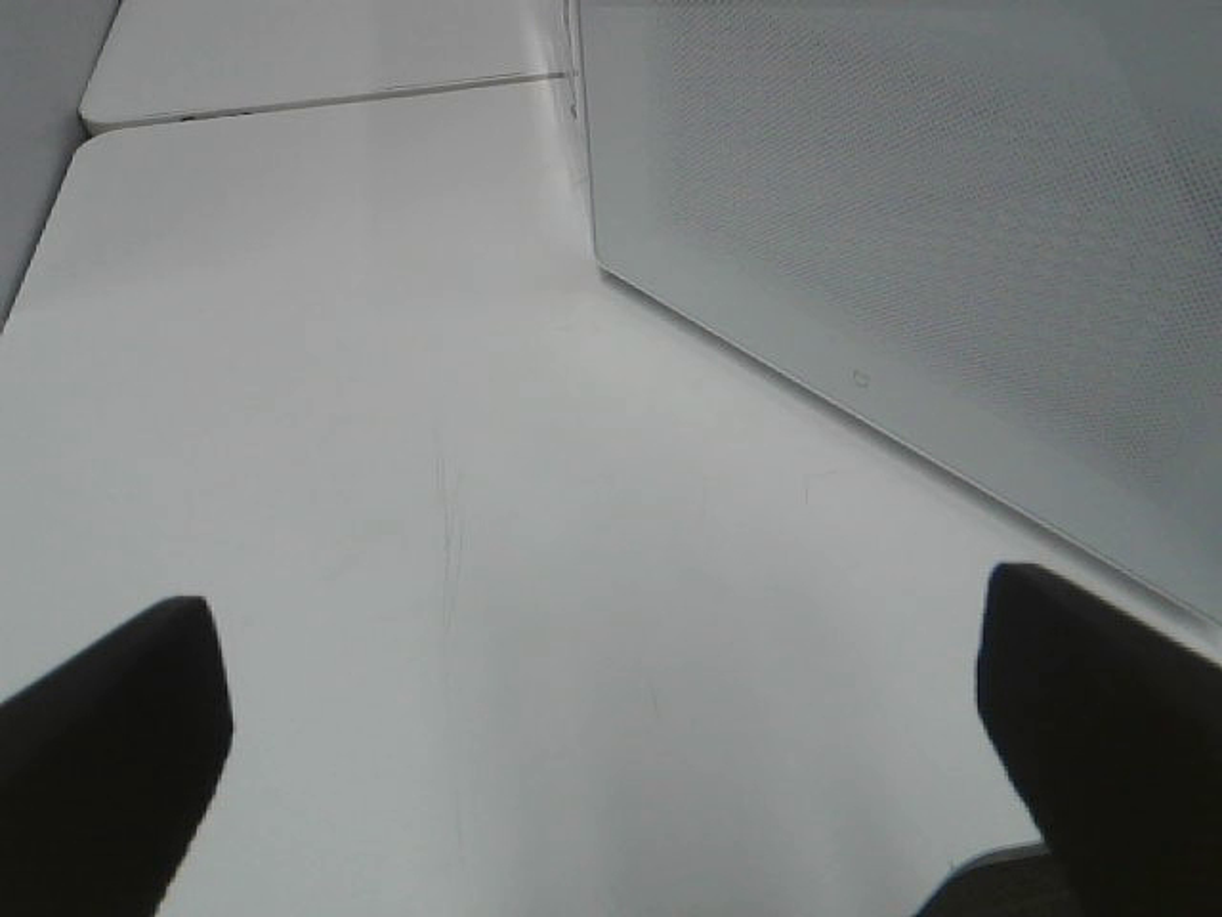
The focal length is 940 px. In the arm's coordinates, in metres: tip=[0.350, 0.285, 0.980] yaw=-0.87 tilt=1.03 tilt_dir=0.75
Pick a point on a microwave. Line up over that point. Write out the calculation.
Microwave: at (944, 211)
Spot straight below the gripper: below the image
Offset right in the image ≈ 0.114 m
Offset up in the image ≈ 0.218 m
Image right, in the arm's axes = (cos(yaw), sin(yaw)) = (cos(-0.87), sin(-0.87)) = (0.645, -0.764)
Image up, in the arm's axes = (-sin(yaw), cos(yaw)) = (0.764, 0.645)
Move = offset right × image right + offset up × image up = 0.114 × (0.645, -0.764) + 0.218 × (0.764, 0.645) = (0.240, 0.054) m
New position = tip + move = (0.350, 0.285) + (0.240, 0.054) = (0.590, 0.339) m
Length of the move = √(0.240² + 0.054²) = 0.246 m
Already lined up (within 0.02 m)? 0.246 ≥ 0.02, so no
